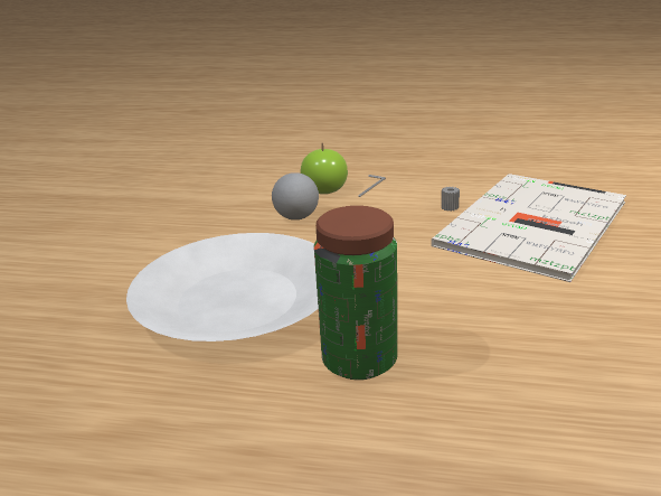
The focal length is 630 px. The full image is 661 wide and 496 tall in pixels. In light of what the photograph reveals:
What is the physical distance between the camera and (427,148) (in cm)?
98.2

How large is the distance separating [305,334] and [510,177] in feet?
1.363

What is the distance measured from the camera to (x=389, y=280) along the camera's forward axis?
46.2cm

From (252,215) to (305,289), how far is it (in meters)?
0.209

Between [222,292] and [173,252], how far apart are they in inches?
3.04

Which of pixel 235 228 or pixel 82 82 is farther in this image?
pixel 82 82

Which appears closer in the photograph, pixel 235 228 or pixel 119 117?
pixel 235 228

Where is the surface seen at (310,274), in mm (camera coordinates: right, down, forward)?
(-20, 27, 626)

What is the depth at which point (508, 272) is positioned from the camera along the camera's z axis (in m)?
0.632

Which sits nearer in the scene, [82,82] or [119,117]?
[119,117]

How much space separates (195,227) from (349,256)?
1.201ft

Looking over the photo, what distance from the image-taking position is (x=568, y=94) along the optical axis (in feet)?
4.029

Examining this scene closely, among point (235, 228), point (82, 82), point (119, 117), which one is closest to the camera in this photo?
point (235, 228)

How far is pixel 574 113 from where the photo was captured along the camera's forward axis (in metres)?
1.112

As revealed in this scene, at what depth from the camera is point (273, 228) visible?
0.751 metres

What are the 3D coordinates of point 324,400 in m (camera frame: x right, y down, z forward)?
(-0.004, 0.115, 0.480)

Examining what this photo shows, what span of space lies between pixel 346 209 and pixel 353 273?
5.7 cm

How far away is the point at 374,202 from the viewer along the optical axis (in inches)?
31.75

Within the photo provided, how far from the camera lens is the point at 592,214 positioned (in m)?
0.719

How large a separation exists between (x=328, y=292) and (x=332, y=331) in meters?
0.034

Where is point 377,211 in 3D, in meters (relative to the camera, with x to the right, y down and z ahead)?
(0.035, -0.028, 0.474)

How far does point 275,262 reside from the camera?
659 mm

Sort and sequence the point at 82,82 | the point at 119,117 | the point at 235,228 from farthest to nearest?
1. the point at 82,82
2. the point at 119,117
3. the point at 235,228
